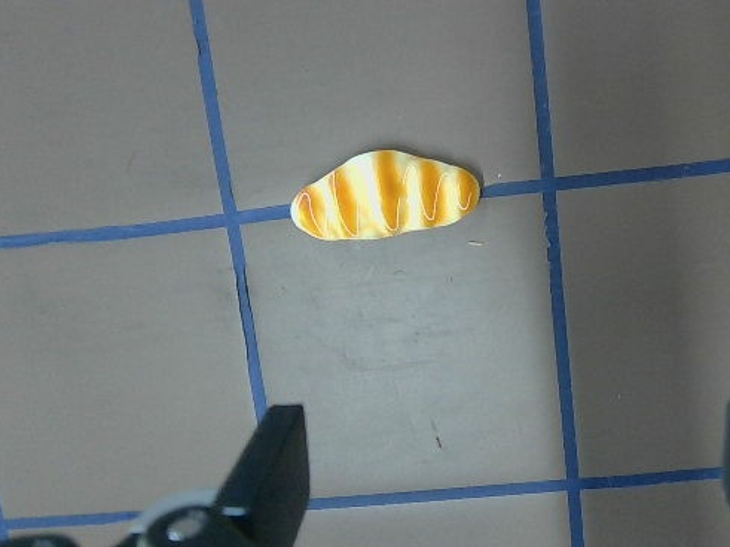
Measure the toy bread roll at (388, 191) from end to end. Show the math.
Actual span ≈ 13.1 cm
Opposite edges: (292, 211), (473, 175)
Span in pixels = √((473 - 292)² + (211 - 175)²) = 185 px
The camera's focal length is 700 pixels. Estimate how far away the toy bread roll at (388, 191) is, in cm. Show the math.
Distance = focal length × actual span / span in pixels = 700 × 13.1 / 185 = 49.6 cm
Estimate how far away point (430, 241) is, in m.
0.525
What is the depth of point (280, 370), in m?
0.549
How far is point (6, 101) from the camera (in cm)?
52.0
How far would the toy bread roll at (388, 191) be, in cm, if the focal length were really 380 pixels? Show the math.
Distance = focal length × actual span / span in pixels = 380 × 13.1 / 185 = 26.9 cm
